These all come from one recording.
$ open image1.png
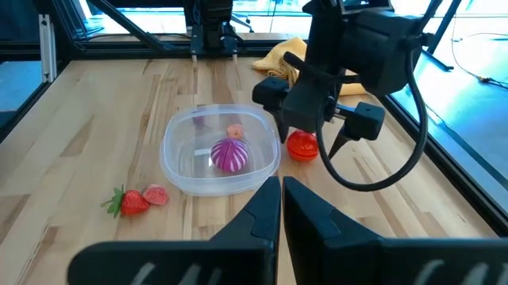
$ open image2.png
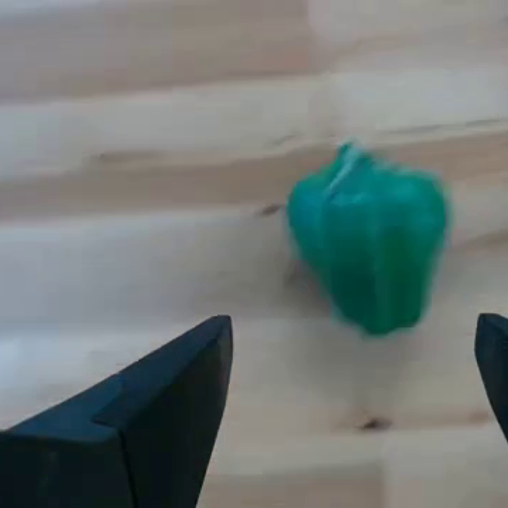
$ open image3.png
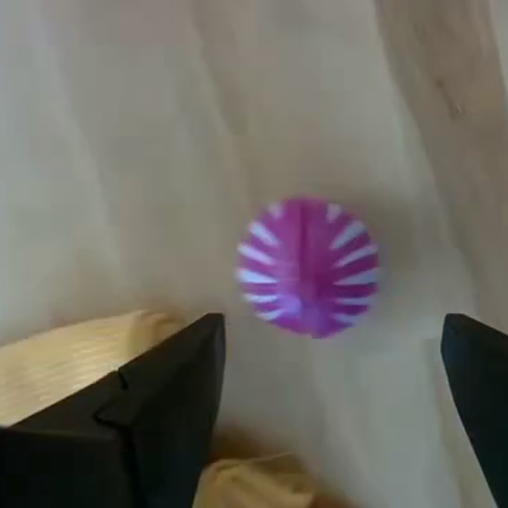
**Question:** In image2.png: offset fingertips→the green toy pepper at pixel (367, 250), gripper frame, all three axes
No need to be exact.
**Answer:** Move 5 mm to the right, 10 mm up and 32 mm forward.

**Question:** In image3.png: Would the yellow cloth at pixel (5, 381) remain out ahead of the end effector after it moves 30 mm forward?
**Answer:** yes

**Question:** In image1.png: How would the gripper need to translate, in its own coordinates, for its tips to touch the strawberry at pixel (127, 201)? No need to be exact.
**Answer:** Move 181 mm to the left, 131 mm down and 188 mm forward.

